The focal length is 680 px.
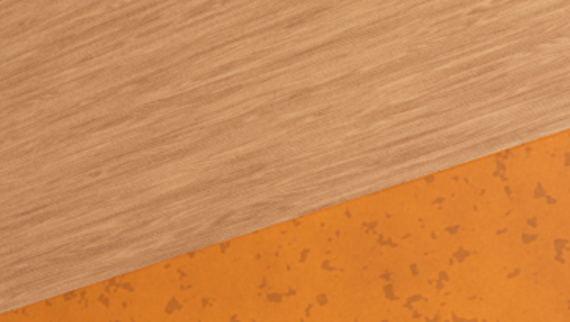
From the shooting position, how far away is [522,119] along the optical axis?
3.758 ft

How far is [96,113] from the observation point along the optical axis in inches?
55.63

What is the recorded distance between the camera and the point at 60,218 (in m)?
1.361

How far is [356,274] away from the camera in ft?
1.033

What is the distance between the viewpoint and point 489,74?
118.8 centimetres

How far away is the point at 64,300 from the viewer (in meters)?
0.357

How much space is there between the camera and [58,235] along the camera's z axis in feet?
4.428
